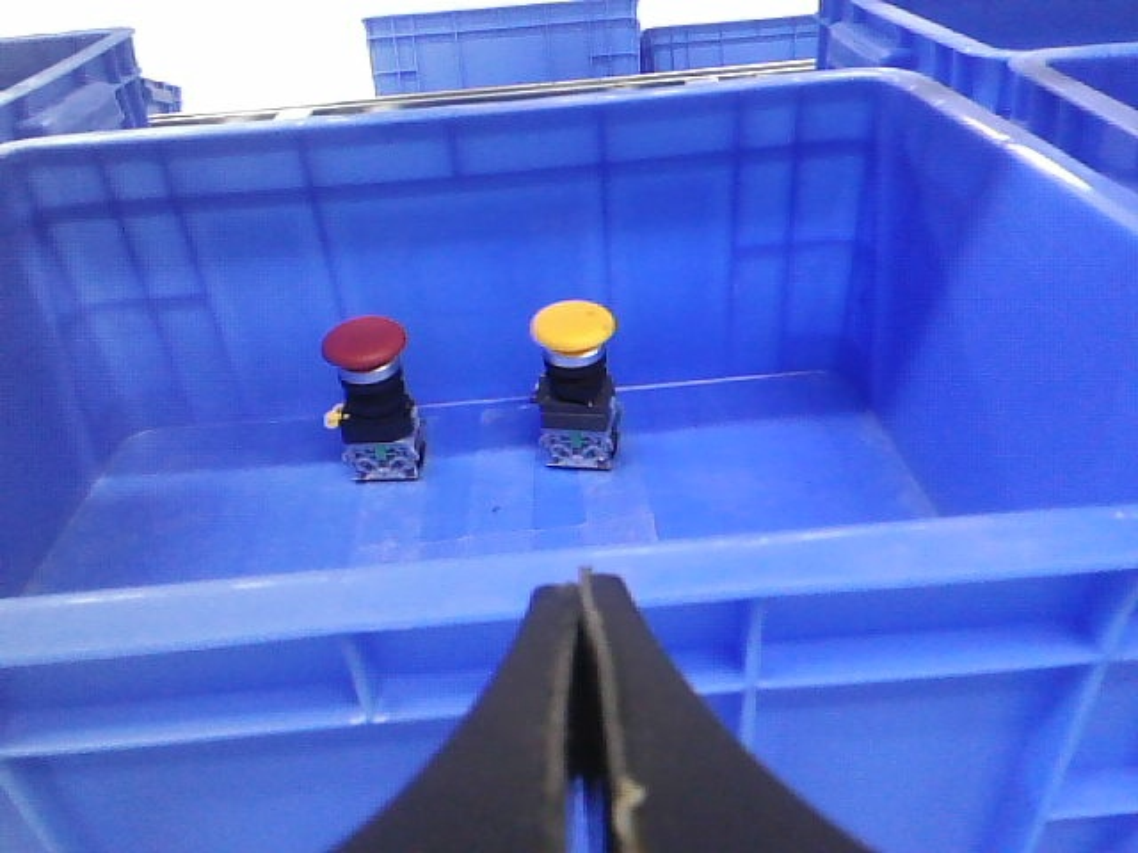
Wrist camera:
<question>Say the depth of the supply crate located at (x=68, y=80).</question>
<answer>About 54.4 cm</answer>
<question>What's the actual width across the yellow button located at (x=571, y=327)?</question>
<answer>About 3.7 cm</answer>
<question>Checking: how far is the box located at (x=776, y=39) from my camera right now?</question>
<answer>About 139.8 cm</answer>
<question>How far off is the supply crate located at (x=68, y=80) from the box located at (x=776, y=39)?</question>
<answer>About 113.1 cm</answer>
